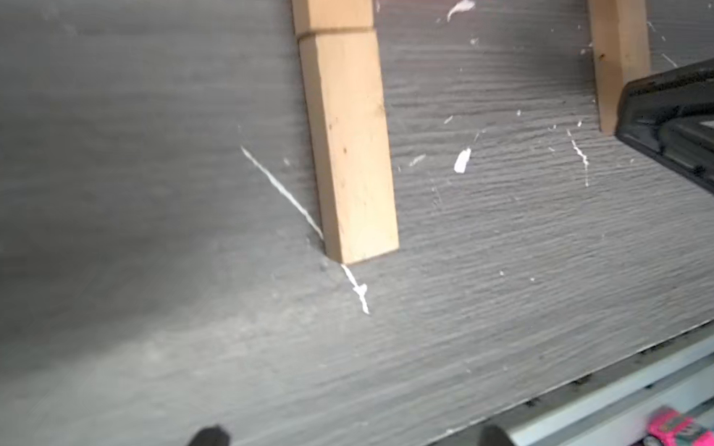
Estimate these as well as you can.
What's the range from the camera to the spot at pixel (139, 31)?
~14.1 centimeters
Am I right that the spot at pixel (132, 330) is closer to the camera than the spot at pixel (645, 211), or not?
Yes
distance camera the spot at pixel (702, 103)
~16.3 centimeters
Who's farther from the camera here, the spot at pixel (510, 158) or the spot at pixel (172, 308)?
The spot at pixel (510, 158)
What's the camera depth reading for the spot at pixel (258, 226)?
~17.0 centimeters
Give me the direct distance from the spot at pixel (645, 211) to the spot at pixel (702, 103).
~13.4 centimeters
